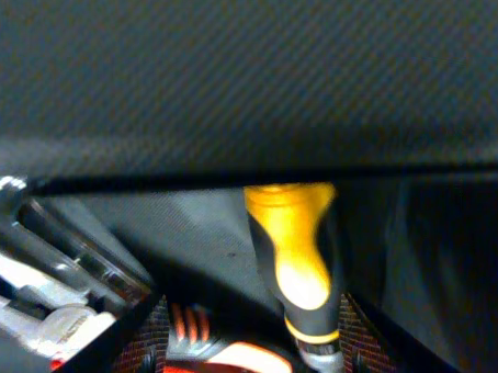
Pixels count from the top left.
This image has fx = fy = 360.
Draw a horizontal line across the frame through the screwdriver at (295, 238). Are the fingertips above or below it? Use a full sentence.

In the frame, the fingertips are below the screwdriver at (295, 238).

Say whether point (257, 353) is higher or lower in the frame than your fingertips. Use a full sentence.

Point (257, 353) is lower in the frame.

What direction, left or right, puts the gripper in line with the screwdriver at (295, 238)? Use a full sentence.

To grasp the screwdriver at (295, 238), the jaws have to slide right.

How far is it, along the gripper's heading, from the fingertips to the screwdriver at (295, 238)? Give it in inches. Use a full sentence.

The remaining forward travel before the fingers are even with the screwdriver at (295, 238) is 0.2 inches.

